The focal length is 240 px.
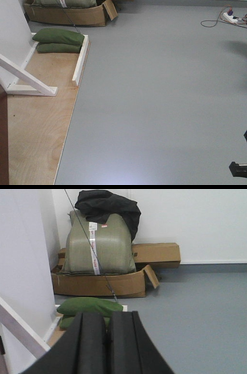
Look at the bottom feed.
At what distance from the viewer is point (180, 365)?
139.7cm

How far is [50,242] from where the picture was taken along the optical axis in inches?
91.81

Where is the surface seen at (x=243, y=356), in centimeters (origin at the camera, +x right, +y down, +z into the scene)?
(68.5, 43.0, 144.8)

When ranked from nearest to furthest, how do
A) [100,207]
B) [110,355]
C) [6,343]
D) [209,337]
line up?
[110,355], [6,343], [209,337], [100,207]

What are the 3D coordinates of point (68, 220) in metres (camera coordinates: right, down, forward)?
(-0.587, -0.658, 2.493)

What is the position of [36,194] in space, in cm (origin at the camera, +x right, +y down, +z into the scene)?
(-54.4, -54.6, 143.5)

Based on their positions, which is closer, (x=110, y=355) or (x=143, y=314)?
(x=110, y=355)

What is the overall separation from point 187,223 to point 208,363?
144.8cm

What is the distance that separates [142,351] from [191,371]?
1392mm

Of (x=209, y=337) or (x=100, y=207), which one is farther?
(x=100, y=207)

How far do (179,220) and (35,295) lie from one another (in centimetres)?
161.8

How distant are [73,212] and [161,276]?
1.130 m

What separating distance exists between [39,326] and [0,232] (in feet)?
2.265

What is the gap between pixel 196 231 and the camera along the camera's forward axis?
7.983 feet

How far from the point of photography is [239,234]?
2.412m

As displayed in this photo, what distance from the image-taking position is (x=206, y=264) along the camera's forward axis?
101.13 inches

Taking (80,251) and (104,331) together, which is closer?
(104,331)

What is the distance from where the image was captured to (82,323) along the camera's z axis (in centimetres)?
11.1

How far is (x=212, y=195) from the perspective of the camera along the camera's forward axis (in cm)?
227.3

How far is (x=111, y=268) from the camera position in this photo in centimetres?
200.0

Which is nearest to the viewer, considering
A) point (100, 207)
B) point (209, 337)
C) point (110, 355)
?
point (110, 355)

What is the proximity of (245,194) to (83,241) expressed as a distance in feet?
5.107

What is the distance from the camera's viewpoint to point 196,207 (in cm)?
232.9
